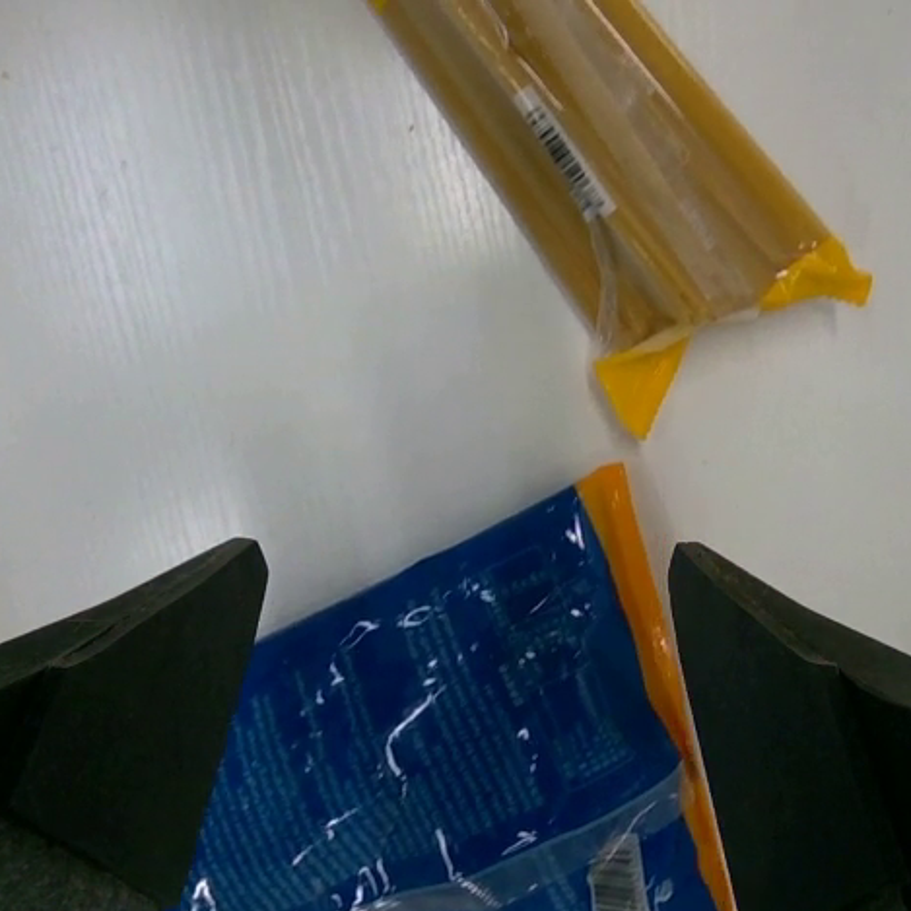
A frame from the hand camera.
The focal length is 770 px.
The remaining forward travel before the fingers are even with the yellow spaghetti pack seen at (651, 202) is 10 centimetres.
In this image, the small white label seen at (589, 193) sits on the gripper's right.
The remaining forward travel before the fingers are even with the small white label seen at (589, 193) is 10 centimetres.
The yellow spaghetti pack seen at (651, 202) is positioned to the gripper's right.
